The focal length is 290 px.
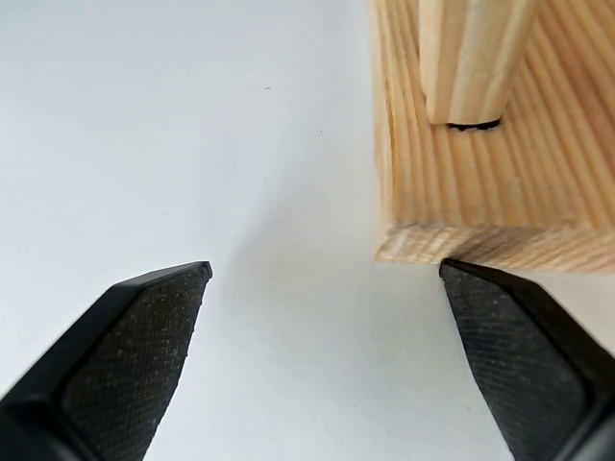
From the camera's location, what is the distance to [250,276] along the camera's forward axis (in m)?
0.10

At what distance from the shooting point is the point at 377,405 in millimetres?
88

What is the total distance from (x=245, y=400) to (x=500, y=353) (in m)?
0.07

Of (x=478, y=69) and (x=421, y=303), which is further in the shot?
(x=421, y=303)

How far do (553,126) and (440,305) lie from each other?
59 millimetres

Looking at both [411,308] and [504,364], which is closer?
[504,364]

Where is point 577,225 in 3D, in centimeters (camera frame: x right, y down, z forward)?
(6.2, -0.6, 6.9)

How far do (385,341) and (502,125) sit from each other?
0.232 feet

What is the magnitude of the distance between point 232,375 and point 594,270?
119 mm

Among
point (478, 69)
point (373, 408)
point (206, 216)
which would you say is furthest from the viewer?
point (206, 216)

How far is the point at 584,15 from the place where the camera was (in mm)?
95

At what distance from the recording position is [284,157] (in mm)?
124

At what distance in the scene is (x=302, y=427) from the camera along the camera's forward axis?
8.7cm

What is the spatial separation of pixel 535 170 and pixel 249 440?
0.354 ft

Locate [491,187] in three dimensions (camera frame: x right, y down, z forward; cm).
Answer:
(4.4, -1.6, 7.4)

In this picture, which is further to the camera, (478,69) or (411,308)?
(411,308)

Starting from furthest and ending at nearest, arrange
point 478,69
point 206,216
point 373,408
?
point 206,216 → point 373,408 → point 478,69

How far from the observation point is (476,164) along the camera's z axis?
76 millimetres

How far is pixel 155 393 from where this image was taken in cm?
6.9

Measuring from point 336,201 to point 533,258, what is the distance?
2.63 inches

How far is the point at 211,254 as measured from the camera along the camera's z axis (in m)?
0.11

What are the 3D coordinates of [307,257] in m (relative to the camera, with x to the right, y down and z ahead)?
(-0.003, 0.003, 0.106)

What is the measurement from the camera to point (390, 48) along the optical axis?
0.10m
